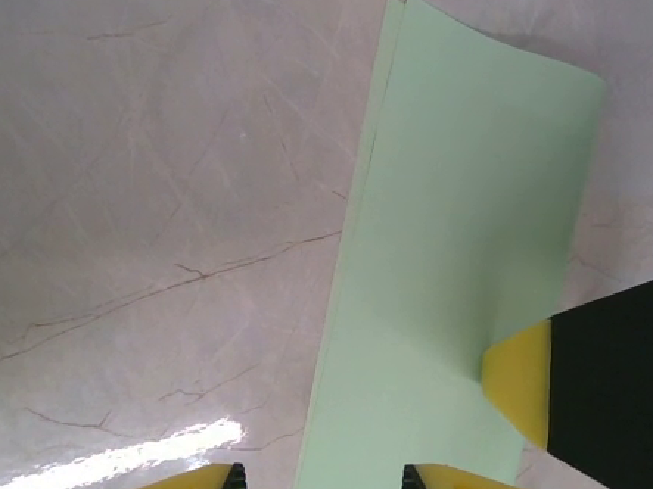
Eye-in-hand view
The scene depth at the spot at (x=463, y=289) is 20cm.
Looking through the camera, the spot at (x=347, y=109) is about 15cm away.
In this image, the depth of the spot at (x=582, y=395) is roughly 15cm.
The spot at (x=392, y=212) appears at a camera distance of 17cm.
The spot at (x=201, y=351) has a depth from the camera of 14cm.
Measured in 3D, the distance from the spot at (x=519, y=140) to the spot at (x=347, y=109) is 8cm.
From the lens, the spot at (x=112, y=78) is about 12cm away.
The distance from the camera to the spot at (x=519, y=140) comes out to 20cm.
